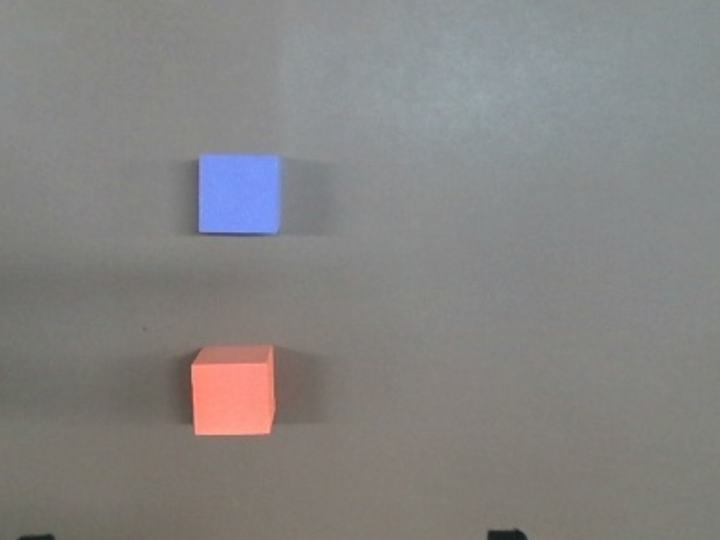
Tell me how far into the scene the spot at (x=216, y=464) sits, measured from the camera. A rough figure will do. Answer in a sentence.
The spot at (x=216, y=464) has a depth from the camera of 0.65 m.

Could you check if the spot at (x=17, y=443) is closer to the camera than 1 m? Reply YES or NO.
YES

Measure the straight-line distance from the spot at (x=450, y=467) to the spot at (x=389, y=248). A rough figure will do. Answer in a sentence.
The vector from the spot at (x=450, y=467) to the spot at (x=389, y=248) has a length of 0.21 m.

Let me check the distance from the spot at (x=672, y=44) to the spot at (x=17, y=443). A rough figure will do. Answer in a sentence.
The vector from the spot at (x=672, y=44) to the spot at (x=17, y=443) has a length of 0.66 m.

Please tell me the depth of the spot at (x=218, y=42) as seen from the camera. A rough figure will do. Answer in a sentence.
Relative to the camera, the spot at (x=218, y=42) sits at a depth of 0.59 m.

